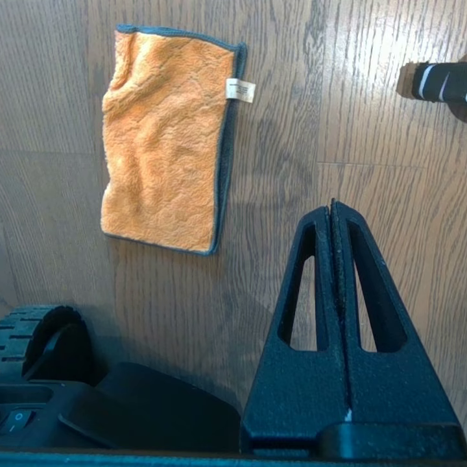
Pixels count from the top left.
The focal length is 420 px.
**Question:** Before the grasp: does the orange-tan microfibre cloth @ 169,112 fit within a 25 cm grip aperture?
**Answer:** yes

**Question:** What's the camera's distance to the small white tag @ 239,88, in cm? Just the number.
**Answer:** 43.6

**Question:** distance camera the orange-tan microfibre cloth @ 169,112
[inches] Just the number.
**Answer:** 17.6

